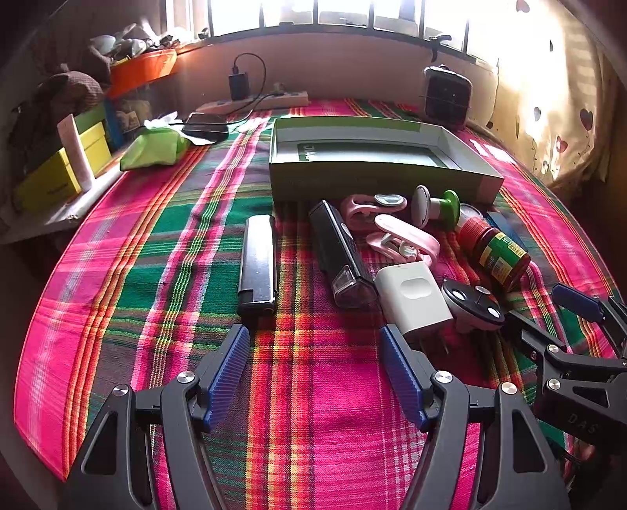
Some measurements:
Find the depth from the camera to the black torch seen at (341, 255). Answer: 12.7 cm.
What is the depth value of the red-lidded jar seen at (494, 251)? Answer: 13.0 cm.
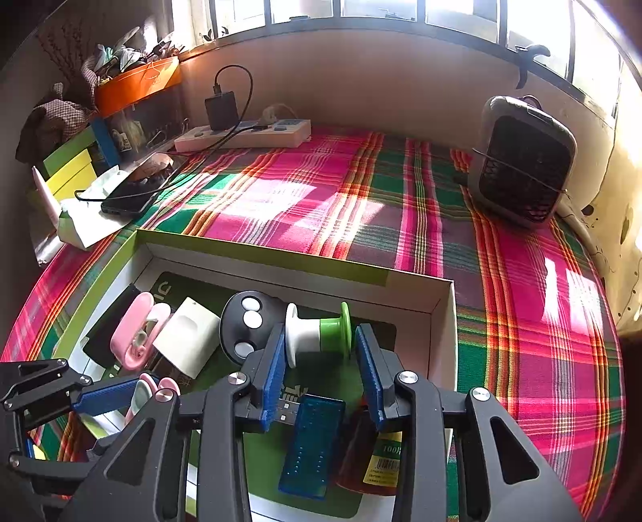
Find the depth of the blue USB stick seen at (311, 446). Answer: 9.2 cm.
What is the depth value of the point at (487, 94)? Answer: 25.0 cm.
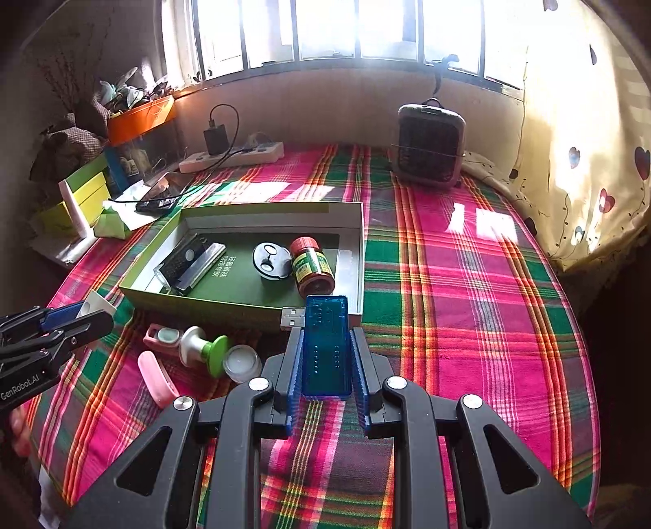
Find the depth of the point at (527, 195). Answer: 40.3 cm.
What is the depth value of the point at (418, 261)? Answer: 25.2 cm.
